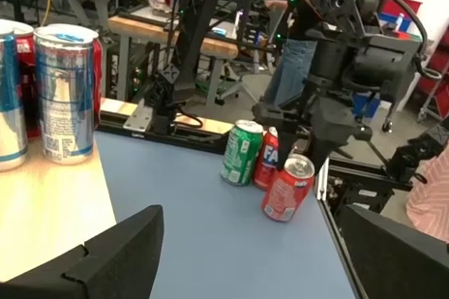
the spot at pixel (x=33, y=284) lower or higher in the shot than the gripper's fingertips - lower
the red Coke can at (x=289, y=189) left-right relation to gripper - right
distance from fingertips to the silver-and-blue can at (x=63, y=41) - 26.3 centimetres
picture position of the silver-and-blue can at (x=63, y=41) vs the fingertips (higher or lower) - higher
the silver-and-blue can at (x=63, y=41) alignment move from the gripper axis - left 15.5 centimetres, then up 6.5 centimetres
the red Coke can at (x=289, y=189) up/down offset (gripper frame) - down 16.6 centimetres
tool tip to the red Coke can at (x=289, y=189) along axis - 39.2 centimetres
